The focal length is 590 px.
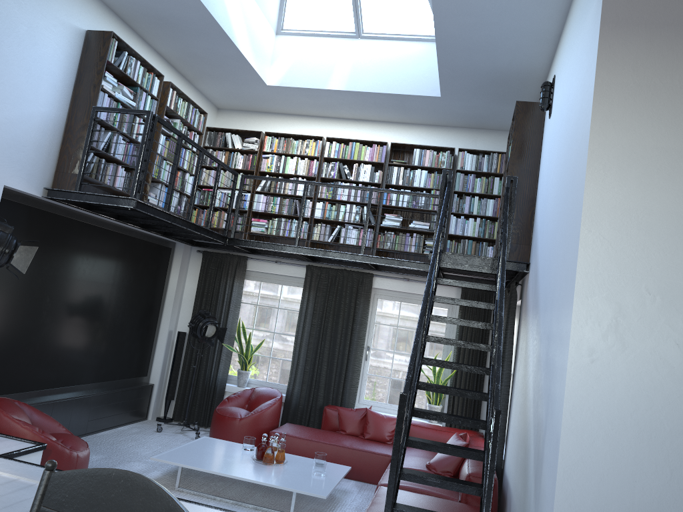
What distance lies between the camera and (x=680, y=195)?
3051mm

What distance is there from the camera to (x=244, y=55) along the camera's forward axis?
681 cm

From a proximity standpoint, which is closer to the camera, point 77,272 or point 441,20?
point 441,20

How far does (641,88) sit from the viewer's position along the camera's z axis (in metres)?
3.18

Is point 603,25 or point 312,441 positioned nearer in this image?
point 603,25

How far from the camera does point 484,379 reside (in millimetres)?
7464

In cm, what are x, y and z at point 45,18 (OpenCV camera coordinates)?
(-265, -191, 529)

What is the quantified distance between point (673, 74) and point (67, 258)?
5.61 meters

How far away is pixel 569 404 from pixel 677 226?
3.51 ft

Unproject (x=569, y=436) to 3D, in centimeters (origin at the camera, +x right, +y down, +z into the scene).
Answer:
(115, 102, 297)

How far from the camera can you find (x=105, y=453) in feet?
20.1

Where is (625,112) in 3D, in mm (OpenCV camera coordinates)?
(1529, -645, 3177)

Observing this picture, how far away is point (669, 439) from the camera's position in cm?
287

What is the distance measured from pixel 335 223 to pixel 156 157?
8.27ft

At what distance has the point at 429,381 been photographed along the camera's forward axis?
24.7 ft

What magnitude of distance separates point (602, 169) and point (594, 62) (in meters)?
0.64

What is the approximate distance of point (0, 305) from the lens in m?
5.33

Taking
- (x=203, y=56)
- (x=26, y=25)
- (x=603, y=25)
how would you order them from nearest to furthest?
1. (x=603, y=25)
2. (x=26, y=25)
3. (x=203, y=56)

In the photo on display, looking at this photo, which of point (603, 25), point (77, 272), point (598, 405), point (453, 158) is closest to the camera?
point (598, 405)

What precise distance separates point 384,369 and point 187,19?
16.1 ft

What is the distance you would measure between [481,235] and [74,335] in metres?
4.91

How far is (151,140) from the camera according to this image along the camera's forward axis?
5.51m

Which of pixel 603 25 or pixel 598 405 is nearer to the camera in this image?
pixel 598 405
